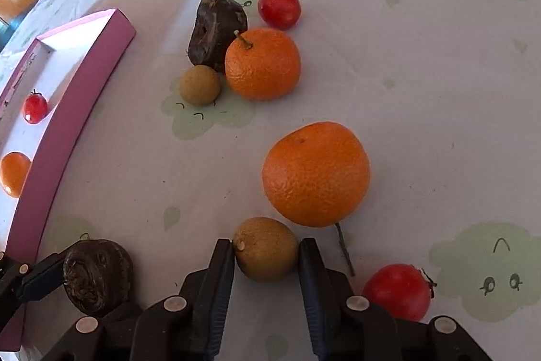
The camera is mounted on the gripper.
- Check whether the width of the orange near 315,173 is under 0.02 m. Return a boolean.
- False
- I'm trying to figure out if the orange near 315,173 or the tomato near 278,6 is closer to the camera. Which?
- The orange.
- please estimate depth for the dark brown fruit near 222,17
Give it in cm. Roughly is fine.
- Approximately 15 cm.
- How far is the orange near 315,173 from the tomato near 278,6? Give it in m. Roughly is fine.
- Approximately 0.12 m.
